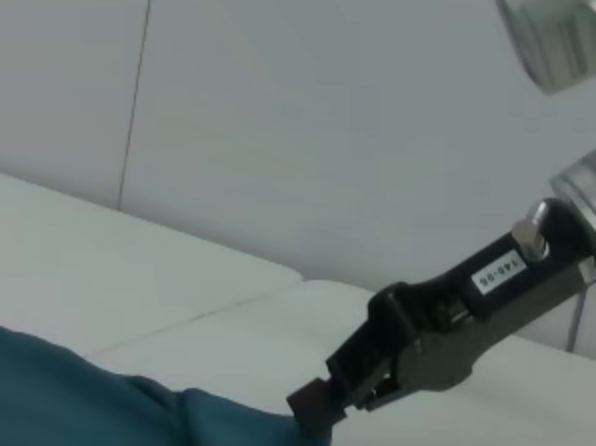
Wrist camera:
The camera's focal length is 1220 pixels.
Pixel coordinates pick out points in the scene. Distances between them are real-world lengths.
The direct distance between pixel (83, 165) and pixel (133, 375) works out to 17.4 in.
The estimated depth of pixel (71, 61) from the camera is 41.2 in.
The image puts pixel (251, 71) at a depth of 38.4 in.
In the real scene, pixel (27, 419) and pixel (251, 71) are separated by 18.2 in, point to point.
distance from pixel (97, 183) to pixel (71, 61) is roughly 4.3 in
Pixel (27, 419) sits 22.8 in from the camera.
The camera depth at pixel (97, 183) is 41.4 in.
